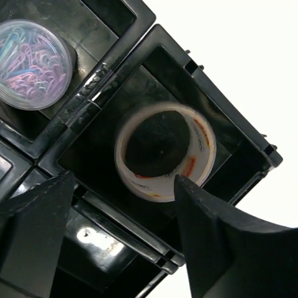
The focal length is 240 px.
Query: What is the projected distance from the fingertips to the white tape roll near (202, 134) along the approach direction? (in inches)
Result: 2.7
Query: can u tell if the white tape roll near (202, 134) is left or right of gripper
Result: right
